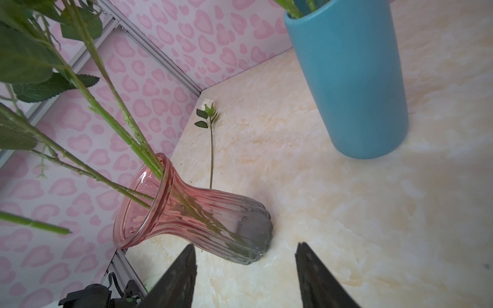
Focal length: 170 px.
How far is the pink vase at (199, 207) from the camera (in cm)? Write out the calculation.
True span ~ 22.0 cm
Edge pixels: (124, 198), (270, 217)
Apparent span = sqrt((270 - 124)**2 + (217 - 198)**2) = 147 px
Depth = focal length * true span / apparent span = 170 * 22.0 / 147 = 25.4 cm
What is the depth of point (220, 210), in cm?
24.3
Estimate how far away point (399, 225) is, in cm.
20.7
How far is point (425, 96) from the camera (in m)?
0.25
